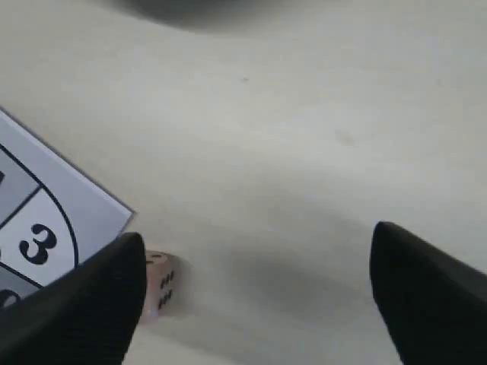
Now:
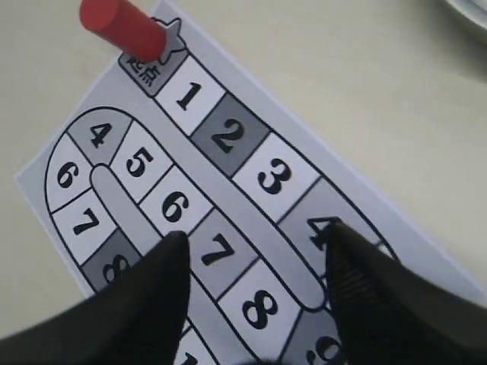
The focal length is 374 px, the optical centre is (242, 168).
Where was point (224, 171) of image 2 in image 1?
out of view
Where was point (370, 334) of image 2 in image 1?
on the gripper
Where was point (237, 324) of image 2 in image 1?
out of view
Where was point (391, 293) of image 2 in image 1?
on the gripper
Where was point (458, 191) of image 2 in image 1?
[102, 117]
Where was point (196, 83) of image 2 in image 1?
out of view
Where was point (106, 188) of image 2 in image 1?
out of view
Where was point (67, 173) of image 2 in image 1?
out of view
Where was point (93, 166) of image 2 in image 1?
out of view
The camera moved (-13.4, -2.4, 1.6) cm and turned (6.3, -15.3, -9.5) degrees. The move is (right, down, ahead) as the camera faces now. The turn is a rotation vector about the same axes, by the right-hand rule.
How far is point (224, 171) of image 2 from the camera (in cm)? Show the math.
In image 1: out of view, so can't triangulate
Depth ≈ 25.8 cm
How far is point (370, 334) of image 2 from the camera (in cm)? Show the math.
In image 1: it moves with the camera, so can't triangulate
Depth ≈ 8.3 cm
